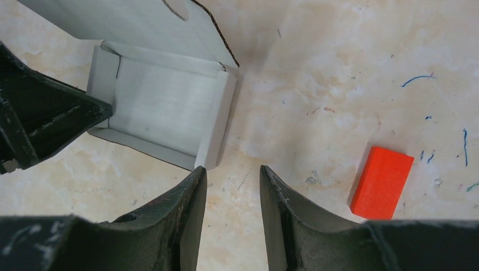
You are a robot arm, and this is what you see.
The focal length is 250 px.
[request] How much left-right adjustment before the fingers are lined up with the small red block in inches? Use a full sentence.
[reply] The lateral offset of the small red block from the gripper fingertips is 4.1 in to the right.
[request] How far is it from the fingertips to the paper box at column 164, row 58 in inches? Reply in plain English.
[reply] Straight-line range from the fingertips to the paper box: 4.8 in.
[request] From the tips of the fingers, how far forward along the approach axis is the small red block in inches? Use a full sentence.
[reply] The approach-axis offset between the TCP and the small red block is 0.4 in.
